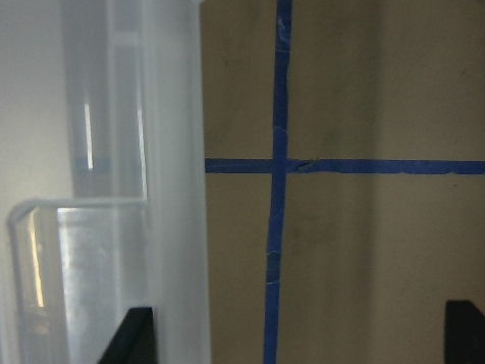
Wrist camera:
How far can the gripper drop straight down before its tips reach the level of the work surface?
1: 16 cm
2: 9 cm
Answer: 1
